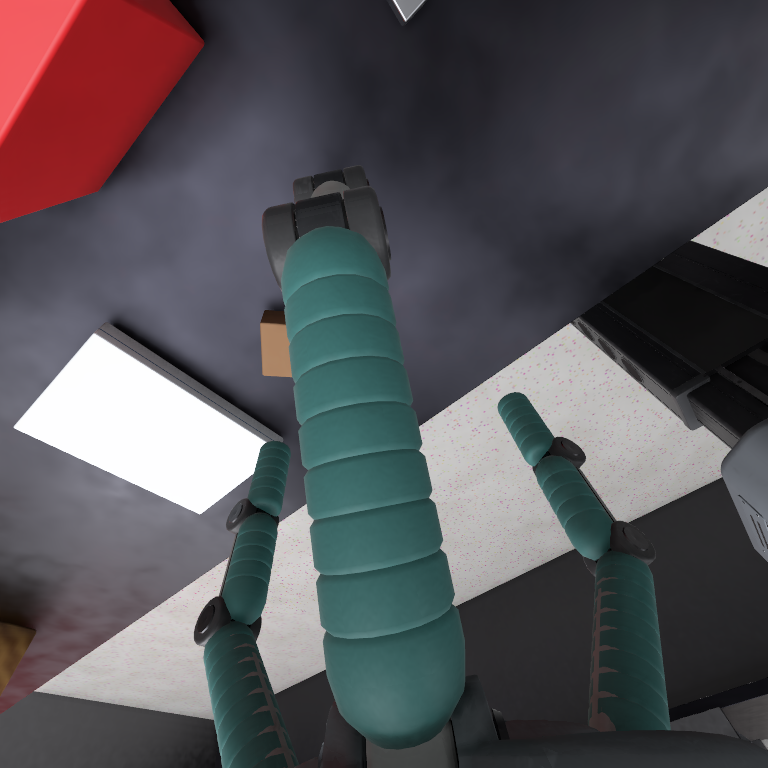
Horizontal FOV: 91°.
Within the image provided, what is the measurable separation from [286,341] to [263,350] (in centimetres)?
2.5

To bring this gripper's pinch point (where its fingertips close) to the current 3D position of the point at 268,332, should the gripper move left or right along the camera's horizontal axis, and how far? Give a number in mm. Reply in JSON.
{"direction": "left", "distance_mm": 107}

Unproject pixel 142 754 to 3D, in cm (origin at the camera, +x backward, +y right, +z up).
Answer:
(-318.9, -203.3, -311.9)

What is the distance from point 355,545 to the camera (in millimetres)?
40

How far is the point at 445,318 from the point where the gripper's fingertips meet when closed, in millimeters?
244

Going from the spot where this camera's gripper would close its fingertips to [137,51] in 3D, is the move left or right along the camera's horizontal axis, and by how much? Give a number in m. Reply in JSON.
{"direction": "left", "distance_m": 0.126}

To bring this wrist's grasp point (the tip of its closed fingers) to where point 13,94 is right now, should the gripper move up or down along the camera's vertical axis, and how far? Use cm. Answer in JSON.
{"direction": "up", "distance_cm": 11.1}

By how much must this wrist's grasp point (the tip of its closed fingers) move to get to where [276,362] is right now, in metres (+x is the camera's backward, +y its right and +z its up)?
(-0.200, -0.105, 0.015)

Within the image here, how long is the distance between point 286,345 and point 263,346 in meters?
0.022

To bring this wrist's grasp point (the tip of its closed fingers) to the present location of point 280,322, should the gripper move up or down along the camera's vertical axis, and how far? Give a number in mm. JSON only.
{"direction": "up", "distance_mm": 51}

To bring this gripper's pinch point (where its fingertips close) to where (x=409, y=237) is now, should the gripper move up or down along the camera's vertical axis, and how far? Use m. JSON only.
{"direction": "up", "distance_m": 0.129}

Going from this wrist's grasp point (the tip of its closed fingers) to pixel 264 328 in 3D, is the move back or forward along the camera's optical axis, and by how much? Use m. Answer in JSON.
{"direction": "forward", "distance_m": 0.177}

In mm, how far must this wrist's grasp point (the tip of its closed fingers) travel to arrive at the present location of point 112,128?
237

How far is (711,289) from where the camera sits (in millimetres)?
695

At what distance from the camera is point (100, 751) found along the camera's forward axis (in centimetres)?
301.1

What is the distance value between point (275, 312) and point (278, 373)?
6.1 cm

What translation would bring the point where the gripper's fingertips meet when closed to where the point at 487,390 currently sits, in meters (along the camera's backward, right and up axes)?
(-1.522, 0.466, -0.036)

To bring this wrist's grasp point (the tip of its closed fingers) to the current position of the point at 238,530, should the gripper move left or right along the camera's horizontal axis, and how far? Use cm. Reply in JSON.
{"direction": "left", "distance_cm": 5.9}

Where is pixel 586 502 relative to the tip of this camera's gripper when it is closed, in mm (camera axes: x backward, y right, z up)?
(40, 75, -49)

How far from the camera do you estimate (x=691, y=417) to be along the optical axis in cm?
65.5
